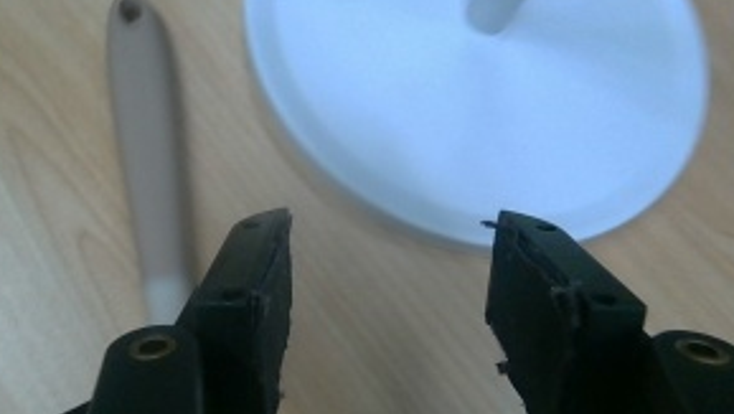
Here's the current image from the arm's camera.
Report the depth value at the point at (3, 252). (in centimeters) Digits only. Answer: 18.4
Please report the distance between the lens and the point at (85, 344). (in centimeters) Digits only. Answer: 18.0
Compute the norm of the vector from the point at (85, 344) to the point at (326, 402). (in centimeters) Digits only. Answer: 8.5
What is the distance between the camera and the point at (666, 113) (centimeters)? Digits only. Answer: 25.0
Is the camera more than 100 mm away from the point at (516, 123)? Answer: yes
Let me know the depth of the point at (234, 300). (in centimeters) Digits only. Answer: 7.4
